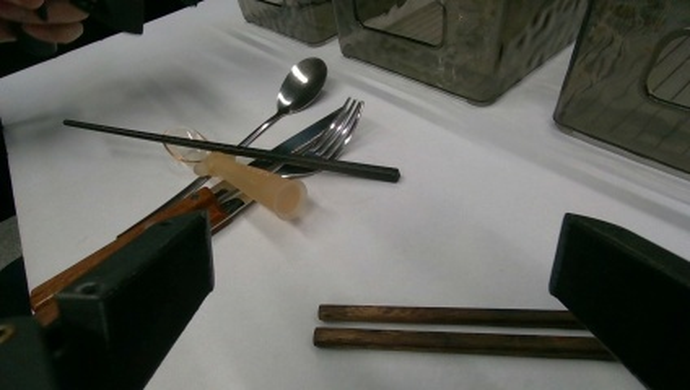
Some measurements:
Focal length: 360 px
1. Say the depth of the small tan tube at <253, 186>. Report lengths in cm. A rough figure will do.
~18 cm.
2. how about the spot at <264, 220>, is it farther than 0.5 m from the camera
No.
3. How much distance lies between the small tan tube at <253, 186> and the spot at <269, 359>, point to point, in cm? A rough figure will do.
~8 cm.
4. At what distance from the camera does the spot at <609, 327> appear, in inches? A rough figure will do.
~3 in.
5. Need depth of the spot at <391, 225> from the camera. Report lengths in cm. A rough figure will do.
~17 cm.
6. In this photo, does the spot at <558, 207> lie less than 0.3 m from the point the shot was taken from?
Yes.
